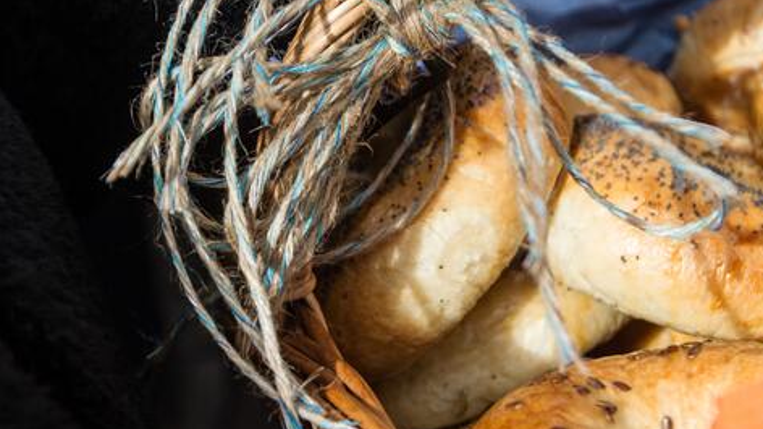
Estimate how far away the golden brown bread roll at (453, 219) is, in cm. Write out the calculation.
Endpoints: (505, 105), (343, 354)
Real span ≈ 8.2 cm
Apparent span = √((505 − 343)² + (354 − 105)²) = 297 px
Focal length ≈ 2340 px
Distance = focal length × real span / apparent span = 2340 × 8.2 / 297 = 64.6 cm
